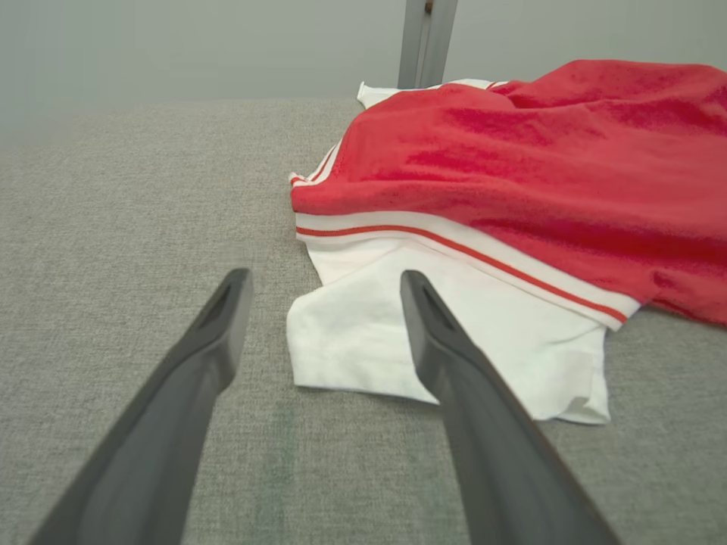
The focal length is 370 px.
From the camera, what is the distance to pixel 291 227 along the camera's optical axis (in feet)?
0.682

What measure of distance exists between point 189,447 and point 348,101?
350 millimetres

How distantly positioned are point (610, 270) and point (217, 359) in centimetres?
18.1

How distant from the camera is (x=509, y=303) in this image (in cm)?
17.6

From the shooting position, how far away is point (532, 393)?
151 mm

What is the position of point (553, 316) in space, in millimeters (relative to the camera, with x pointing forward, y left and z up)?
(174, -82, -19)

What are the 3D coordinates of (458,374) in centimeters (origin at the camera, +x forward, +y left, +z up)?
(7.7, -1.9, -2.0)

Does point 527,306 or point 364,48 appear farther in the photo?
point 364,48

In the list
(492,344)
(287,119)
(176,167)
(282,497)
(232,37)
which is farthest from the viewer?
(232,37)

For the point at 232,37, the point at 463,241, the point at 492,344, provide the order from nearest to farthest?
the point at 492,344 → the point at 463,241 → the point at 232,37

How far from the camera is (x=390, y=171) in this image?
0.661ft

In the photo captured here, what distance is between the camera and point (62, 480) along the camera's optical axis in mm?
119

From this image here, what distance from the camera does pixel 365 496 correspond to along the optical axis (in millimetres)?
128

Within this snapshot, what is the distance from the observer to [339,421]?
14.2 cm

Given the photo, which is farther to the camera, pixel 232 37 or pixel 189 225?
pixel 232 37

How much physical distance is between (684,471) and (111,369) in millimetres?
222

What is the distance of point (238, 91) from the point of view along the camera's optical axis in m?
0.633

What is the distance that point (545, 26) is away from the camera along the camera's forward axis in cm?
62.6

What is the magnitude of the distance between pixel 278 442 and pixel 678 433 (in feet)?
0.488

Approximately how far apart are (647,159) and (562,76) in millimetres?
105

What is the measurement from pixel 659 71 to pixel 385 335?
1.067 feet

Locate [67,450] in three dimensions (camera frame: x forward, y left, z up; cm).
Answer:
(12.5, 11.0, -6.8)

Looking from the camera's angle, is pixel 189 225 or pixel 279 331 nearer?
pixel 279 331
